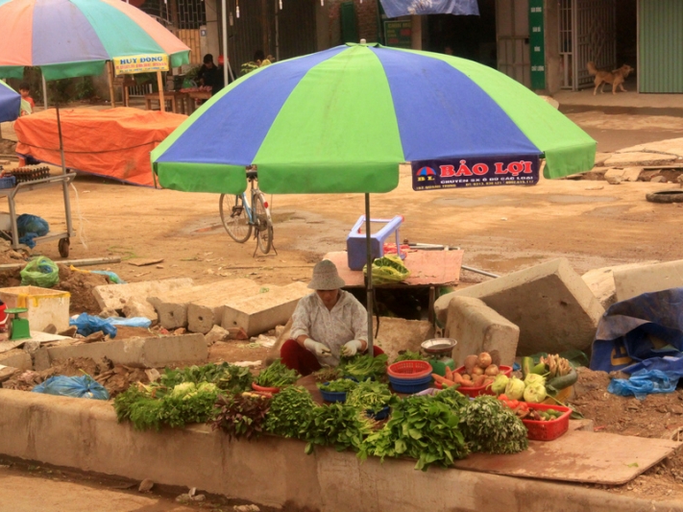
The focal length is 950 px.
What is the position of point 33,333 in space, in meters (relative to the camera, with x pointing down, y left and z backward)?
(0.70, 2.76, -8.48)

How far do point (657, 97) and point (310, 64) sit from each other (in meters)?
20.9

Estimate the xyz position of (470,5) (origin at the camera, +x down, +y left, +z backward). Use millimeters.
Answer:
(-6104, -3133, -23232)

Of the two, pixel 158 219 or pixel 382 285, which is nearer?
pixel 382 285

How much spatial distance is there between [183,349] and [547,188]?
959 cm

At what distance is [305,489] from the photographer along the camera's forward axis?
545 cm

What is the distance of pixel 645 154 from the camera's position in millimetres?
17185

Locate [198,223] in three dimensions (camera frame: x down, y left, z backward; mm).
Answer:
(-517, 2267, -15056)

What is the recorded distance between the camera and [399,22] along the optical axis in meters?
27.8

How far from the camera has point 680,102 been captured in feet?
77.5

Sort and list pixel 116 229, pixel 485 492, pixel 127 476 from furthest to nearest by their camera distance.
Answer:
pixel 116 229
pixel 127 476
pixel 485 492

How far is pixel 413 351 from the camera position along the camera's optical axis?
7.72 meters

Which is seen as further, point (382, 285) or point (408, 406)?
point (382, 285)

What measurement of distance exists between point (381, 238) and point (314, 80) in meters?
3.68

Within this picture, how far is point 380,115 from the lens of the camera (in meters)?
5.02

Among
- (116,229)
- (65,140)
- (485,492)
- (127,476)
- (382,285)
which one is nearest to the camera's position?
(485,492)

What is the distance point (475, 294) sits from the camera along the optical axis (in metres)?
8.09

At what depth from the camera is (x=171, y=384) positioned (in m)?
6.21

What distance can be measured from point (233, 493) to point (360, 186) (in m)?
2.13

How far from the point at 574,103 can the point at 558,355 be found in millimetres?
18980

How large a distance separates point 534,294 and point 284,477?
9.99 feet

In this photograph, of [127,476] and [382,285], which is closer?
[127,476]

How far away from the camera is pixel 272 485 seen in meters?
5.57
